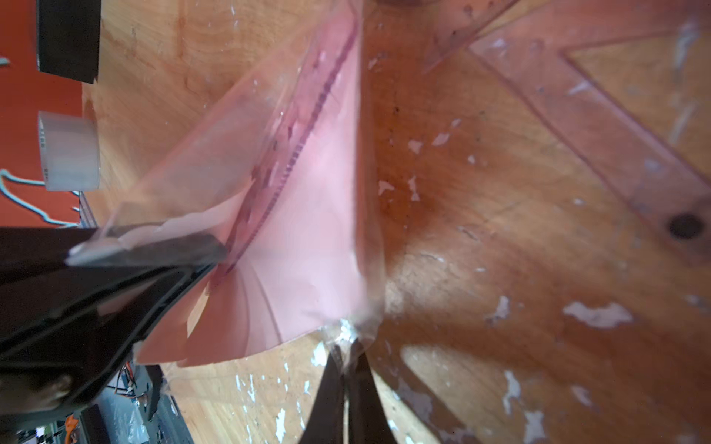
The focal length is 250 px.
What's the depth of pixel (112, 44) in this frame?
26.2 centimeters

What is the distance between the camera and pixel (548, 357)?
6.6 centimeters

How far apart are pixel (112, 44) and pixel (446, 195) in real space, point to point?
37.2 centimeters

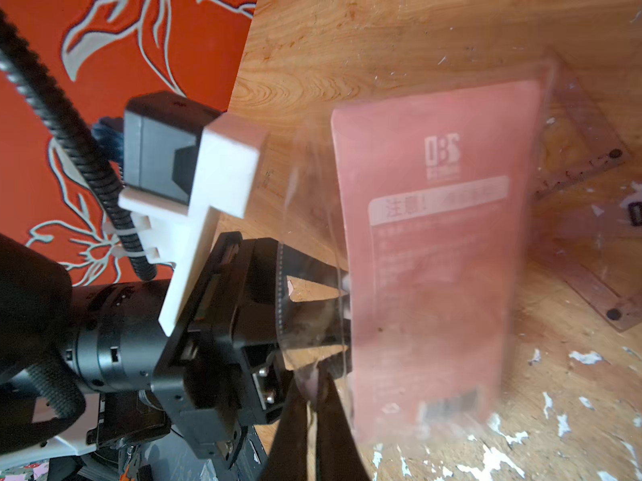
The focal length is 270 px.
What's the depth of pixel (112, 260) in this frame?
54.1 centimeters

What is the distance between the camera and pixel (82, 27)?
39.7 centimeters

How far apart are pixel (112, 260) and pixel (259, 444) in real space, point to point?
45.5 centimeters

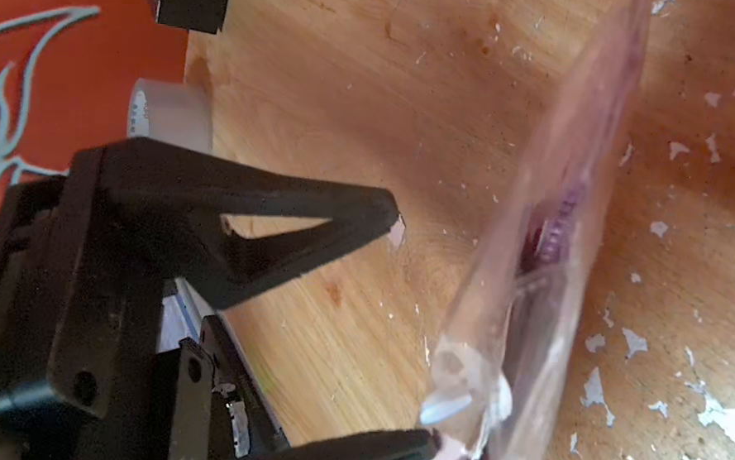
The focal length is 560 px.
What's the depth of pixel (707, 86) in this frame?
13.8 centimeters

What is the distance between the camera and pixel (72, 328)?
15.0 centimeters

How far apart are pixel (707, 86) and pixel (60, 386) in real space, point to point?
17.3 centimeters

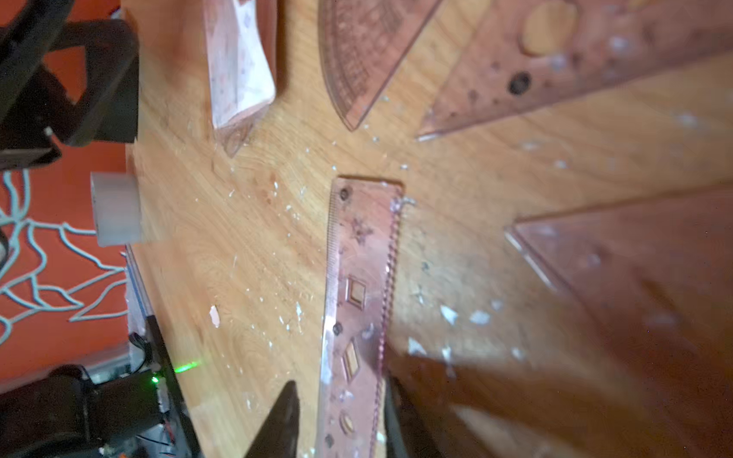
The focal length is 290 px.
What's the depth of pixel (121, 430) in this frame?
28.2 centimeters

What is the distance between the camera and pixel (248, 146)?
15.2 centimeters

How far apart are pixel (121, 430) and pixel (407, 147) in real space, point to point?
39.8 centimeters

